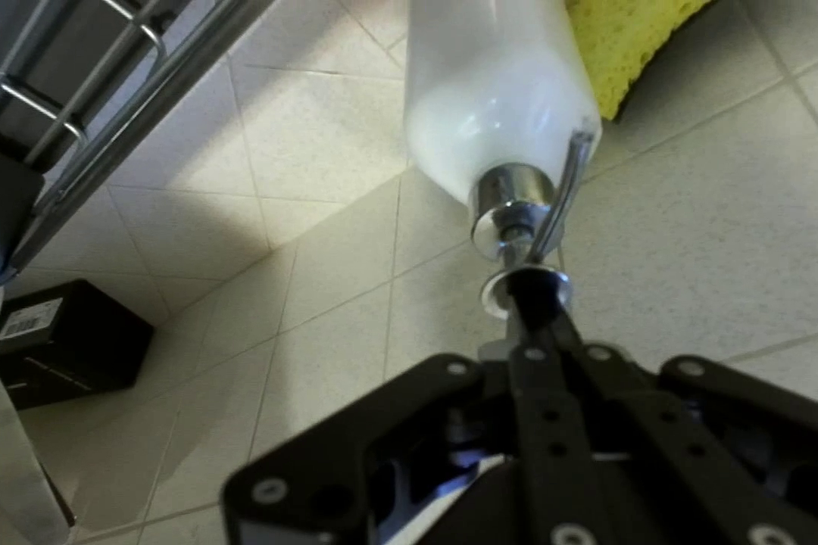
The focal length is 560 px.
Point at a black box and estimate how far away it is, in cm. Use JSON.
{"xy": [71, 344], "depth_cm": 47.3}
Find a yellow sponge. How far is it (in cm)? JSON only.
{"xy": [626, 45], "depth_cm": 24.1}
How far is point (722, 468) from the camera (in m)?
0.084
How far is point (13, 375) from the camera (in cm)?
50.2
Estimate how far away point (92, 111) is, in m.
0.302
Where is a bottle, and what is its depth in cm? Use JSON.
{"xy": [497, 98], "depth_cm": 18.5}
